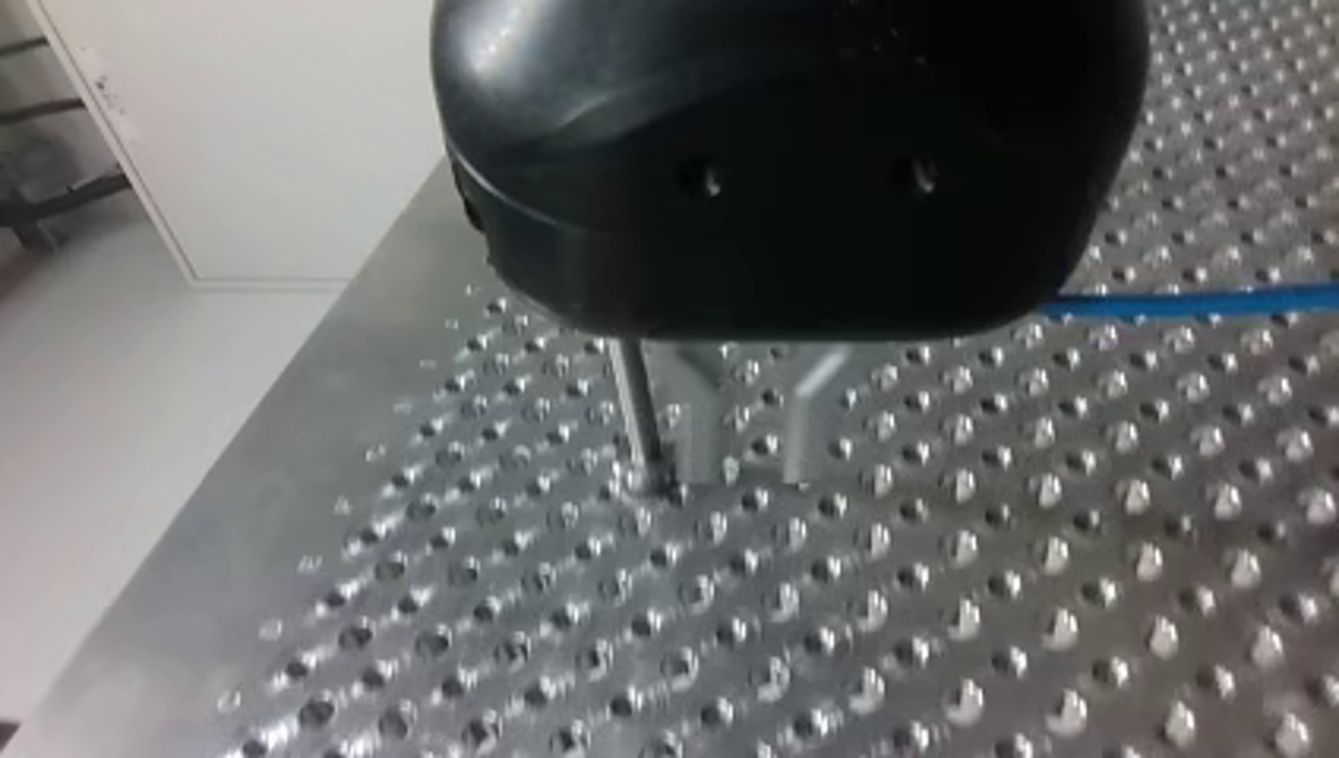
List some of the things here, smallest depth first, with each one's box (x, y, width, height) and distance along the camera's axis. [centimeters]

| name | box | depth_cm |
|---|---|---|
| metal rod | [609, 338, 54, 152] | 23.4 |
| white cabinet | [28, 0, 414, 284] | 144.5 |
| metal rod | [0, 171, 129, 56] | 180.9 |

